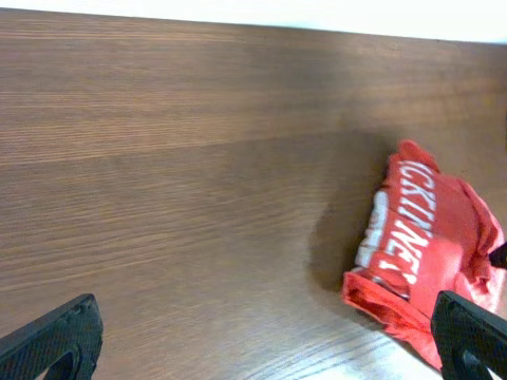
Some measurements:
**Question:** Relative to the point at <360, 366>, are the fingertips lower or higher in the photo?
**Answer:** Higher.

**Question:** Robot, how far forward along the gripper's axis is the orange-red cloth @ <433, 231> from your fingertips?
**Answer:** About 27.9 cm.

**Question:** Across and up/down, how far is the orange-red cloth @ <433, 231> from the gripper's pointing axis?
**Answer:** 19.9 cm right; 15.4 cm down.

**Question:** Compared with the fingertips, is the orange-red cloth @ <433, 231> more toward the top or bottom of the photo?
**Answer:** Top.

